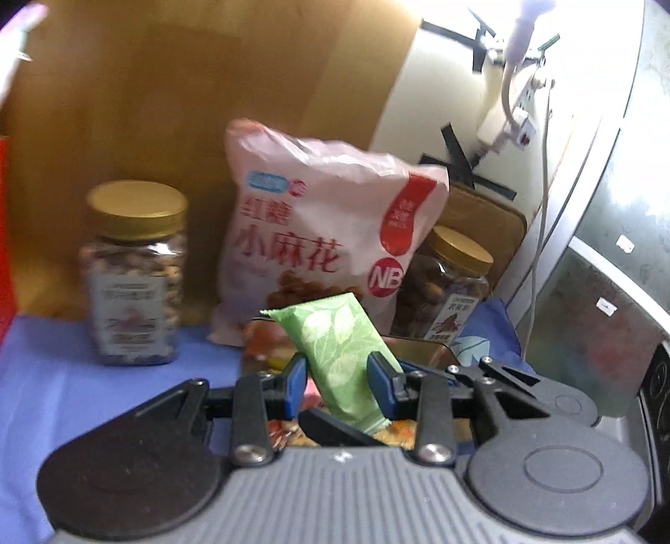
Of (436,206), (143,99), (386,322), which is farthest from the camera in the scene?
(386,322)

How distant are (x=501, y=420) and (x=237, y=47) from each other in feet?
1.036

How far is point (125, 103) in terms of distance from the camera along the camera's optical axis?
0.194m

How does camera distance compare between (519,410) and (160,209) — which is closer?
(519,410)

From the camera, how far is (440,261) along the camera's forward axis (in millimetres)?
362

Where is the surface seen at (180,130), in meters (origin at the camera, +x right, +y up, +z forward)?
(-0.150, 0.146, 0.235)

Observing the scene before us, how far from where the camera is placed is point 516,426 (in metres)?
0.064

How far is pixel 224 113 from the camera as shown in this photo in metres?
0.242

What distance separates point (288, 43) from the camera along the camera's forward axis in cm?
22.0

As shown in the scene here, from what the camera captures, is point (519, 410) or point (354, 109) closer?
point (519, 410)

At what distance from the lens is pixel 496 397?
87 millimetres

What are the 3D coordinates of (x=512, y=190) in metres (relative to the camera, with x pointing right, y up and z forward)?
(0.294, 0.169, 0.464)

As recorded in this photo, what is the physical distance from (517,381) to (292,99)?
299mm

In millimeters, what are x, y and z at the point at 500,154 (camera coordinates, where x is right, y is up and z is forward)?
(243, 207, 406)

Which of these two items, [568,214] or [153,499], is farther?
[568,214]

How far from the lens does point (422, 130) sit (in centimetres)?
34.1

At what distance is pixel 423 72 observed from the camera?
29.3cm

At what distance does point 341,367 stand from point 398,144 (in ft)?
0.961

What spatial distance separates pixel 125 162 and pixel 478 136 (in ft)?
1.371

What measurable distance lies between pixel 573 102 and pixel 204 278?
704 millimetres

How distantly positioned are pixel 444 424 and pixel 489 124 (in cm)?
40.2

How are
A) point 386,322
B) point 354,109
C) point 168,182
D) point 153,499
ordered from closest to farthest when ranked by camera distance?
1. point 153,499
2. point 168,182
3. point 354,109
4. point 386,322

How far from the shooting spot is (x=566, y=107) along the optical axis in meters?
0.403
